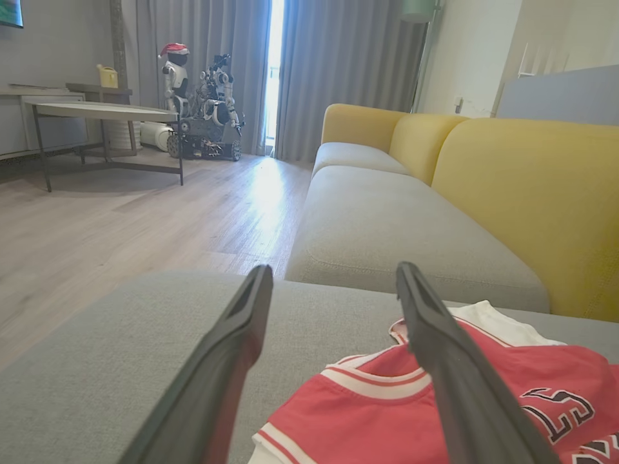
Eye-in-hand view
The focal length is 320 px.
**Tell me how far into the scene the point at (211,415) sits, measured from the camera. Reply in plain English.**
Depth: 0.06 meters.

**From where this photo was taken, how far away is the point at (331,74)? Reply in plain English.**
It's roughly 3.41 meters from the lens.

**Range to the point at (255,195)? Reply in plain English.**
Estimated at 2.20 meters.

